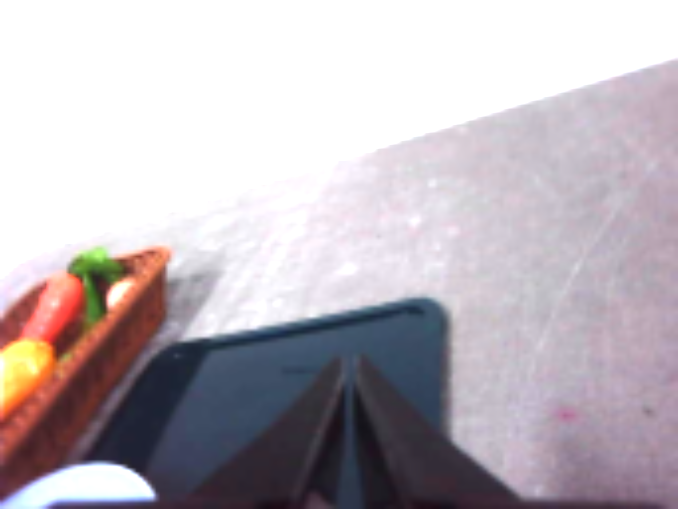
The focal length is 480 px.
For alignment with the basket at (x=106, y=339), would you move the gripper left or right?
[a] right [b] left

b

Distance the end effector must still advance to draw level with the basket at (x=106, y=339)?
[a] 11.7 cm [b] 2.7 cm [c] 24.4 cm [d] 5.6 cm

c

